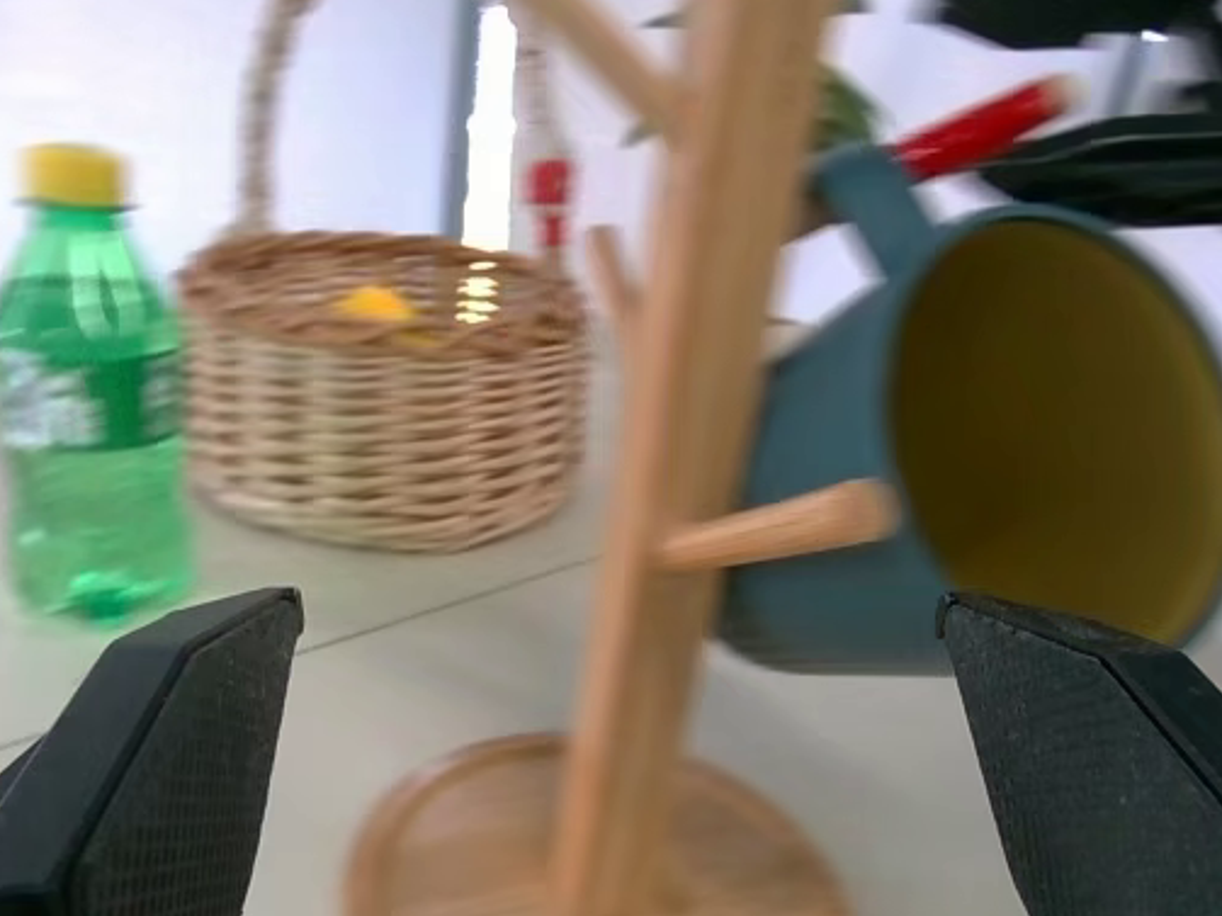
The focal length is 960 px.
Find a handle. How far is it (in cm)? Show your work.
Pixel: (863, 183)
Opposite edges: (851, 224), (911, 174)
Size in pixels = sqrt((911 - 851)^2 + (224 - 174)^2) = 78 px
Physical size: about 1.4 cm
Distance = focal length * physical size / size in pixels = 960 * 1.4 / 78 = 17.2 cm
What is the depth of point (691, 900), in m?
0.244
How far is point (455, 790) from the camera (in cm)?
26.5
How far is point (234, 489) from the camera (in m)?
0.429
